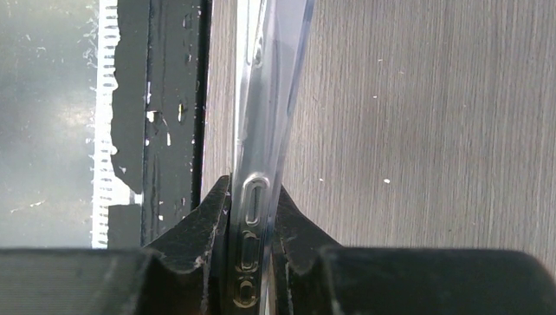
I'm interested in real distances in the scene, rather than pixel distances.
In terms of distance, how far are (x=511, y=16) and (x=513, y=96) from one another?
69 millimetres

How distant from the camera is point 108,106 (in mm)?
422

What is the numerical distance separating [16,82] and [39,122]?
6.0 centimetres

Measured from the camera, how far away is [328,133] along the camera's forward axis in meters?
0.373

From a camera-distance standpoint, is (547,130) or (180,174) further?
(180,174)

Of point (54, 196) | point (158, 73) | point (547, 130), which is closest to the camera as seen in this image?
point (547, 130)

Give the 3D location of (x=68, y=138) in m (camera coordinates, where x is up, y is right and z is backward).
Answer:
(0.023, -0.253, -0.436)

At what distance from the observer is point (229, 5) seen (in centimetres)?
38.5

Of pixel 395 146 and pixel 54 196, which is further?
pixel 54 196

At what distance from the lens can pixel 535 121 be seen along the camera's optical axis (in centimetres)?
33.3

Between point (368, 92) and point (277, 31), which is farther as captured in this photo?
point (368, 92)

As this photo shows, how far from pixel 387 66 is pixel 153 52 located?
249mm

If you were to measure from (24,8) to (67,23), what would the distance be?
69 millimetres

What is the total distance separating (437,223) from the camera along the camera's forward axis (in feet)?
1.172

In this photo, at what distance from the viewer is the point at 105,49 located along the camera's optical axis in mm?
417

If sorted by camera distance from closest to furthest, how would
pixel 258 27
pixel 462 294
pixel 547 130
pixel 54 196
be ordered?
1. pixel 462 294
2. pixel 258 27
3. pixel 547 130
4. pixel 54 196

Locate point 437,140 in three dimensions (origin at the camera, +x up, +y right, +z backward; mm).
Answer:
(16, 146, -352)

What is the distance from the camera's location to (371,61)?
359mm

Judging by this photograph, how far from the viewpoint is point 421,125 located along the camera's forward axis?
0.354 metres

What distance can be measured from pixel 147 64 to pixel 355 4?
0.753 ft

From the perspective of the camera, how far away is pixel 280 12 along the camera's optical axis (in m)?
0.071

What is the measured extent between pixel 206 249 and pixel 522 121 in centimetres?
34.7

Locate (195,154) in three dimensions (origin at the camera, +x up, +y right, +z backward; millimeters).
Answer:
(4, -91, -406)
